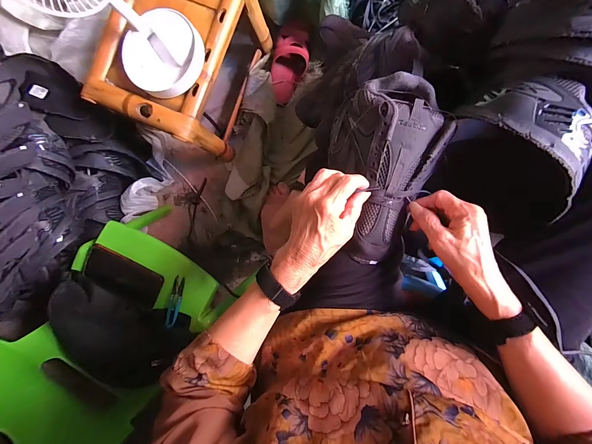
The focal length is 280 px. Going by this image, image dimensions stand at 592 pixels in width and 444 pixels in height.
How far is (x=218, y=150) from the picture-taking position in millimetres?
716

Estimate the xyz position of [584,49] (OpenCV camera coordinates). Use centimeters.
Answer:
(28.7, -17.1, 27.5)

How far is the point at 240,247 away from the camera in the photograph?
80.8 centimetres

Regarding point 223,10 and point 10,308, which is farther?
point 10,308

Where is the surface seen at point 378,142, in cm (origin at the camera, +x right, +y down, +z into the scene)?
(10.0, -9.7, 33.7)

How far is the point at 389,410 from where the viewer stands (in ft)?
0.835

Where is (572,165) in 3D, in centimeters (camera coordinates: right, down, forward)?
(28.9, -5.9, 28.9)

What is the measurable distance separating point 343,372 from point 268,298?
113 millimetres

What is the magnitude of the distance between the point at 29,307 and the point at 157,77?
66.3 cm

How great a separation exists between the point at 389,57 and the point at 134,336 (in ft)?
2.377

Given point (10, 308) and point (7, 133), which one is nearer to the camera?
point (7, 133)

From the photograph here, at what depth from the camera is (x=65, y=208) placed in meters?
0.685

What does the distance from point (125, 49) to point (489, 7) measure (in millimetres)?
640

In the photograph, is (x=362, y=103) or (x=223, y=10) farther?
(x=223, y=10)

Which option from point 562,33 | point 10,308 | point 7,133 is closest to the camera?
point 562,33

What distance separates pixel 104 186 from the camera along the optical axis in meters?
0.752

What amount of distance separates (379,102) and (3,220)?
2.311 feet

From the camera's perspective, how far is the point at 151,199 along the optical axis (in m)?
0.815

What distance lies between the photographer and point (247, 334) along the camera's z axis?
12.64 inches

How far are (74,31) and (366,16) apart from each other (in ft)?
2.761

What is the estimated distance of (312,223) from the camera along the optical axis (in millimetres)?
310

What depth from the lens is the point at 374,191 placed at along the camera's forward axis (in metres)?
0.350

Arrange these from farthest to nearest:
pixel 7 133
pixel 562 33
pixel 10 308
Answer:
pixel 10 308
pixel 7 133
pixel 562 33
